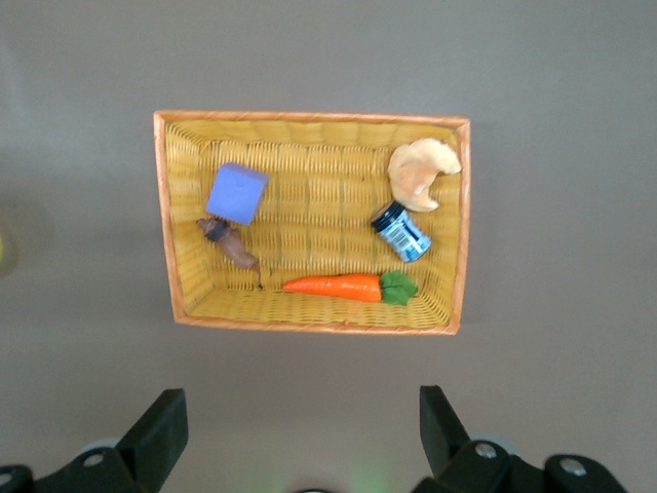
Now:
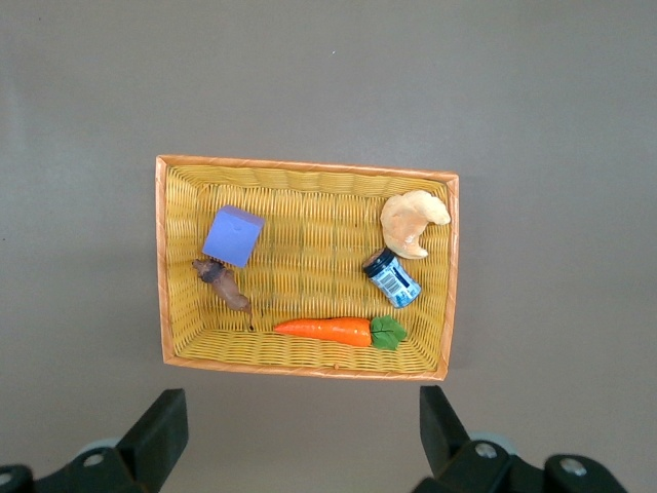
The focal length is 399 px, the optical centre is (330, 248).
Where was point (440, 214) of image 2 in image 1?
[450, 162]
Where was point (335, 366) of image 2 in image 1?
[345, 322]
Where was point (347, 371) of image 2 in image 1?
[357, 327]
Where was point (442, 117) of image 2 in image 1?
[453, 58]
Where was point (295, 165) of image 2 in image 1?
[296, 116]
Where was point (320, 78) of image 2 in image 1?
[321, 22]
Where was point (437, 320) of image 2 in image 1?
[449, 274]
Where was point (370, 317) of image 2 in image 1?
[379, 273]
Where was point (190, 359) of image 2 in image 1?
[201, 318]
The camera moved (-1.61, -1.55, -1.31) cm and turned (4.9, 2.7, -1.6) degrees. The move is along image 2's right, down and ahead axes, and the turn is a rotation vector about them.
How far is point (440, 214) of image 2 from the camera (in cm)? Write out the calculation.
Match in image 1: (450, 162)
Lens distortion: small
Corrected for the turn = (450, 162) rotated by (-4.9, -2.7, 1.6) degrees = (430, 201)
Parallax in y = 201 − 214 = -13 px
Pixels from centre = 201 − 248 = -47 px
Depth = (focal length × move down − pixels from centre × move ahead) ÷ parallax = (399 × (-1.55) − (-47) × (-1.31)) ÷ (-13) = (-618.45 − 61.57) ÷ (-13) = -680.02 ÷ (-13) = 52.3 cm
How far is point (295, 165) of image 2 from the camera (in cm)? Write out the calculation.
Match in image 1: (296, 116)
Lens distortion: small
Corrected for the turn = (296, 116) rotated by (-4.9, -2.7, 1.6) degrees = (281, 151)
Parallax in x = 281 − 295 = -14 px
Pixels from centre = 281 − 330 = -49 px
Depth = (focal length × move right − pixels from centre × move ahead) ÷ parallax = (399 × (-1.61) − (-49) × (-1.31)) ÷ (-14) = (-642.39 − 64.19) ÷ (-14) = -706.58 ÷ (-14) = 50.5 cm
